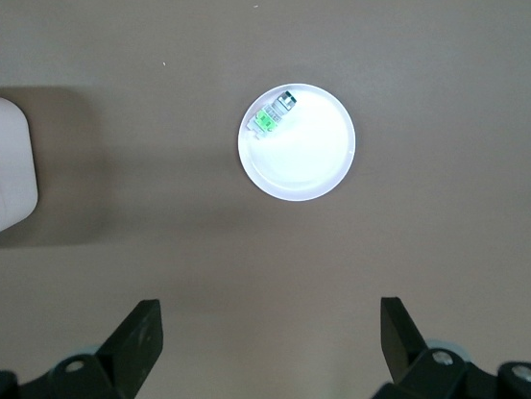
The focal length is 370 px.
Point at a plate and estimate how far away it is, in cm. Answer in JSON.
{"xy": [297, 163], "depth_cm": 60.5}
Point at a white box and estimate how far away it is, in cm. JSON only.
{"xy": [12, 202], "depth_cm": 52.2}
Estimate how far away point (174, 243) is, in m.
0.623
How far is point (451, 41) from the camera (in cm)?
58.8
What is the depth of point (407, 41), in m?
0.586
